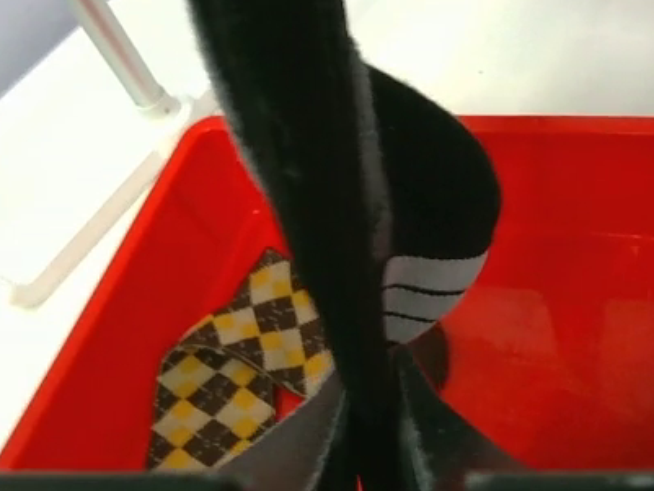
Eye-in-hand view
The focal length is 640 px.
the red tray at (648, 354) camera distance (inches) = 12.1
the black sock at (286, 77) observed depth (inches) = 2.2
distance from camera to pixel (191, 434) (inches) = 14.1
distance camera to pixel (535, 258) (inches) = 14.3
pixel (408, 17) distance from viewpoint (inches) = 21.5
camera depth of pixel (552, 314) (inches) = 13.3
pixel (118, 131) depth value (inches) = 22.6
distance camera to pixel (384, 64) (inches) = 20.4
